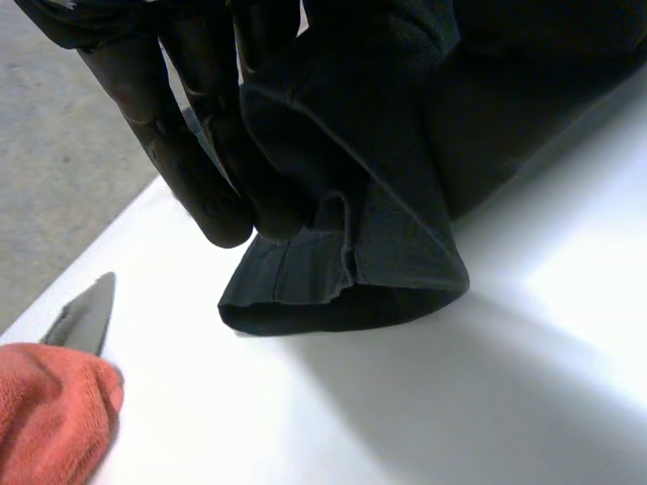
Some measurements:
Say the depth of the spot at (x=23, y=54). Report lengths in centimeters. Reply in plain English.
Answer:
The spot at (x=23, y=54) has a depth from the camera of 48.6 cm.
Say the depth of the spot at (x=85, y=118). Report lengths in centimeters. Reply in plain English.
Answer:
The spot at (x=85, y=118) has a depth from the camera of 53.9 cm.
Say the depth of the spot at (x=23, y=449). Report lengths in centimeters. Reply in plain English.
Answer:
The spot at (x=23, y=449) has a depth from the camera of 22.0 cm.
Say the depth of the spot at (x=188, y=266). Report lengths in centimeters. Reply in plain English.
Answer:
The spot at (x=188, y=266) has a depth from the camera of 35.0 cm.
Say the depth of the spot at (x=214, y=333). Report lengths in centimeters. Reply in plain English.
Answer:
The spot at (x=214, y=333) has a depth from the camera of 26.3 cm.
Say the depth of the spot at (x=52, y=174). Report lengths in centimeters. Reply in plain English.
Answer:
The spot at (x=52, y=174) has a depth from the camera of 53.6 cm.
